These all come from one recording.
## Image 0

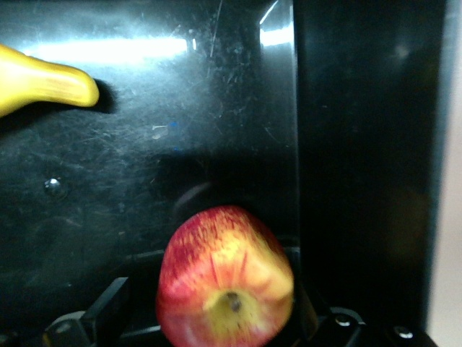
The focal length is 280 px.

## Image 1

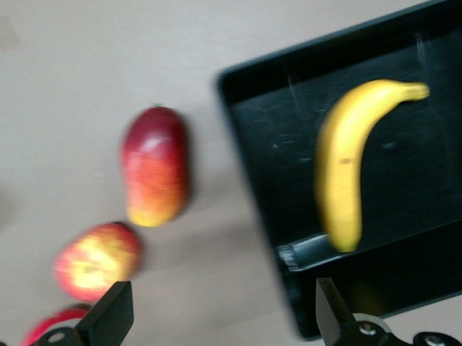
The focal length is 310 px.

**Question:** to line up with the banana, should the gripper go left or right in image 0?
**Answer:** left

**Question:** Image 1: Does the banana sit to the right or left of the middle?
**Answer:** right

